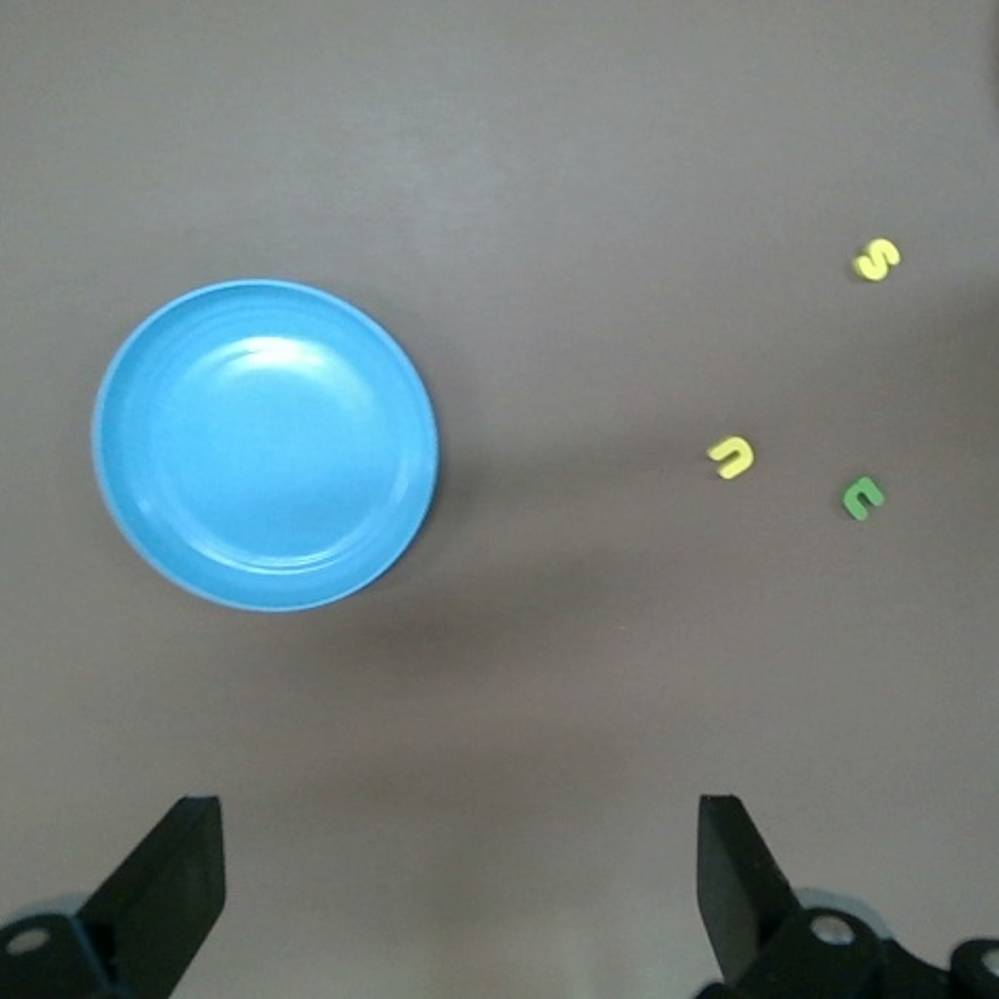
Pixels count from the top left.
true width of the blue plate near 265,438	0.197 metres
